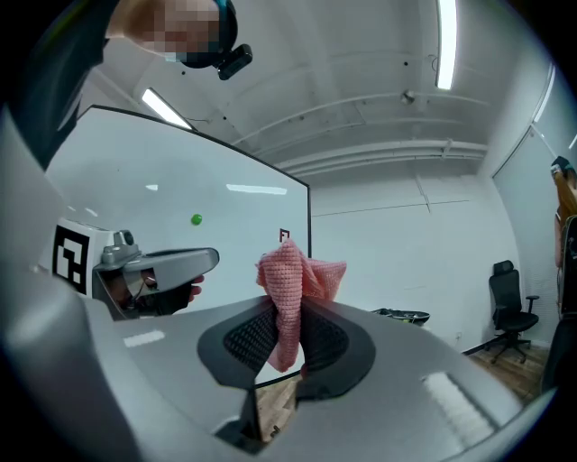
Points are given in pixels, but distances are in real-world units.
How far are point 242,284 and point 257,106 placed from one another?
8.914ft

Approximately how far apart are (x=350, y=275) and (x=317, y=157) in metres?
1.592

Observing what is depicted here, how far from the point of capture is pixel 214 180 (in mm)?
422

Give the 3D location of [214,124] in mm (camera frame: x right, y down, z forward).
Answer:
(-1408, -1989, 2000)

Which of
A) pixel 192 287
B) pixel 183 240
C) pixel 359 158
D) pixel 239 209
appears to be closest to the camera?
pixel 192 287

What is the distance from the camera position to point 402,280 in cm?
130.8

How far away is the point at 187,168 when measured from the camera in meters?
0.371

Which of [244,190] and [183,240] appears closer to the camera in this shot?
[183,240]

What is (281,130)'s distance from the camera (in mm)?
2311

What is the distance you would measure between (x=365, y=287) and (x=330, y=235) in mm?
824

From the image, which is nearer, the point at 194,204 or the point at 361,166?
the point at 194,204

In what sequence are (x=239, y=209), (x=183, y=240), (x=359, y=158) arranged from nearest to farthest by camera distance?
1. (x=183, y=240)
2. (x=239, y=209)
3. (x=359, y=158)

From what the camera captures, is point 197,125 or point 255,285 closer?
point 255,285

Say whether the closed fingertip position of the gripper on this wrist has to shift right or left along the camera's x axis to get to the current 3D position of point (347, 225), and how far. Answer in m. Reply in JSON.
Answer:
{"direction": "right", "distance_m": 0.820}

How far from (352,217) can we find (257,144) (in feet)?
7.458

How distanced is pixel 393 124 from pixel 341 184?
5.195 ft

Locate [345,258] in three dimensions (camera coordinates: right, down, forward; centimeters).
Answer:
(73.7, 37.4, 168.2)

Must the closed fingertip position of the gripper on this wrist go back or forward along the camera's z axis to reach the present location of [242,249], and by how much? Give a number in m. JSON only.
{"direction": "forward", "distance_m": 0.323}

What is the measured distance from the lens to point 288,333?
83 mm

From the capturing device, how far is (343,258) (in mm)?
1697

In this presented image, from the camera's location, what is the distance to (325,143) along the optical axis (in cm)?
241.6

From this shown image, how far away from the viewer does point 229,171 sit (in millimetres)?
466

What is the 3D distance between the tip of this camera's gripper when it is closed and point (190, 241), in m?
0.357

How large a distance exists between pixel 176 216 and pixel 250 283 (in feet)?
0.997

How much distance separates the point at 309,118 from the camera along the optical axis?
2045mm

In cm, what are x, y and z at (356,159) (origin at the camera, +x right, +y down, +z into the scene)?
(89.6, -93.6, 159.0)

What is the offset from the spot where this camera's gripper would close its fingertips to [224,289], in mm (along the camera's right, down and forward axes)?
(-184, 122, 255)
